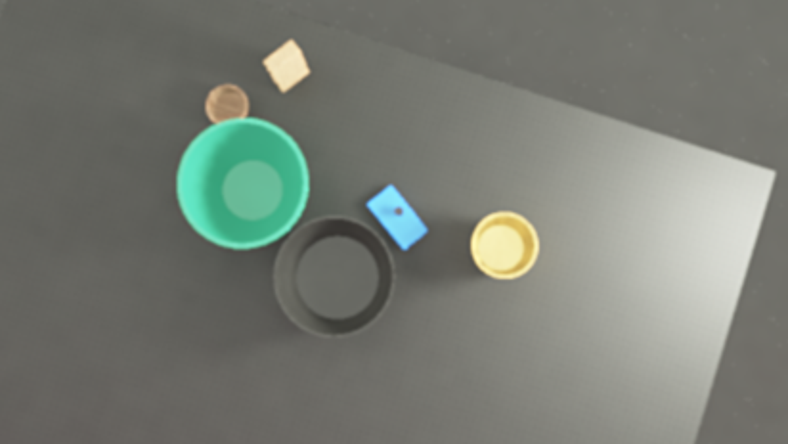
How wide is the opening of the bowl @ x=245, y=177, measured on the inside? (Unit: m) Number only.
0.146
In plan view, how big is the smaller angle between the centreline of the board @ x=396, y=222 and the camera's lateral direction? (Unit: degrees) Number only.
51
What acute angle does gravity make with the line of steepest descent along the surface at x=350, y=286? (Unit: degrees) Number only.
90
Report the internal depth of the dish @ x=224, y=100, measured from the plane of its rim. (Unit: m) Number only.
0.017
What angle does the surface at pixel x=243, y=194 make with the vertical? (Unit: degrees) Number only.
90
